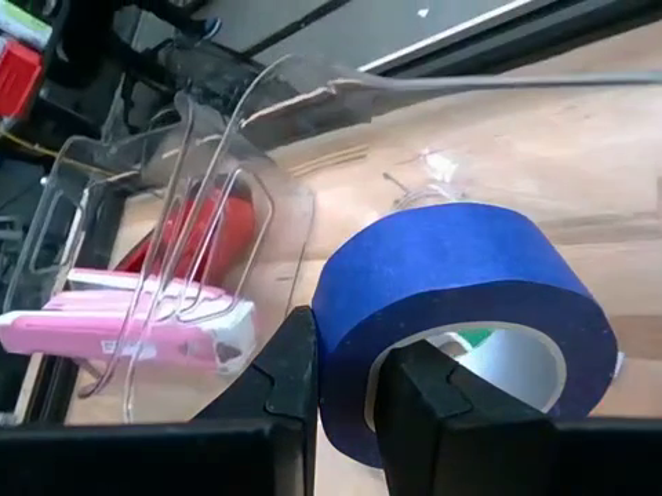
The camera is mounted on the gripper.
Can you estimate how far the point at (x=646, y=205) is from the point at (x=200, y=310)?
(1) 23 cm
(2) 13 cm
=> 1
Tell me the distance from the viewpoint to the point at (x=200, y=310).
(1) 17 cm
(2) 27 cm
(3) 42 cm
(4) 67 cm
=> 2
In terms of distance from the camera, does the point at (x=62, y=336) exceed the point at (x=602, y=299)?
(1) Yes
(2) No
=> 1
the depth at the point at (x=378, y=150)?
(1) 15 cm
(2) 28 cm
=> 2
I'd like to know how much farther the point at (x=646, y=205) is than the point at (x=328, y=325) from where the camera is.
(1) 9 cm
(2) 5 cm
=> 1
